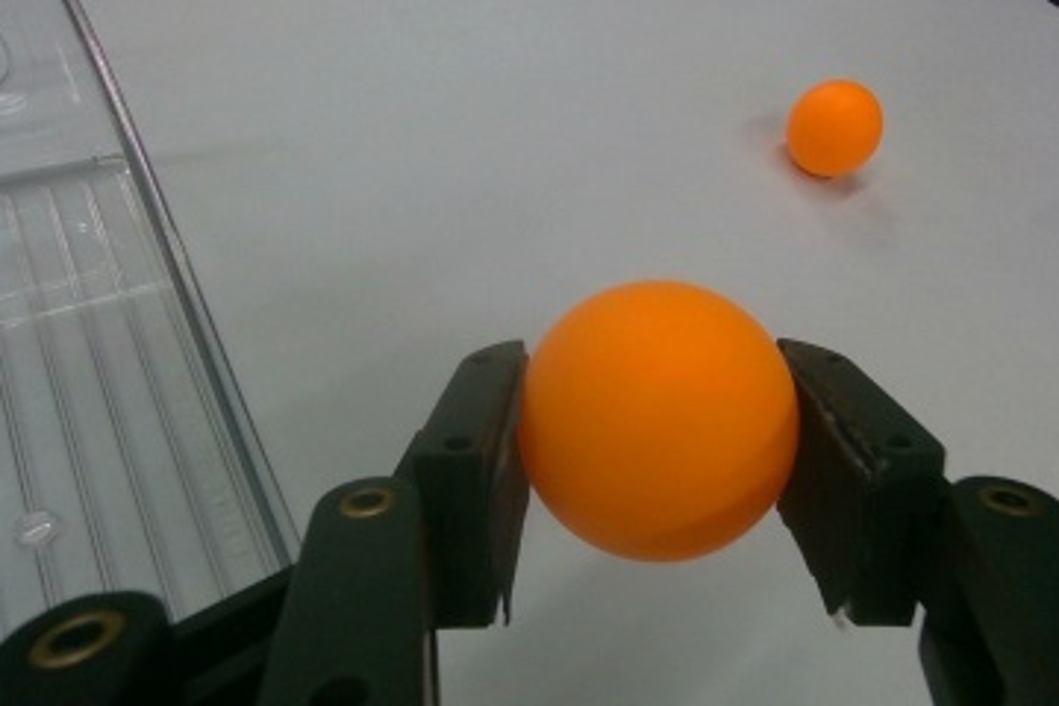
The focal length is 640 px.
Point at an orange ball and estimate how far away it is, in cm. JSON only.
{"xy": [660, 419], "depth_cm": 7.4}
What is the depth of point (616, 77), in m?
0.296
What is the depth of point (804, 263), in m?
0.250
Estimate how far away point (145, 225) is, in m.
0.197
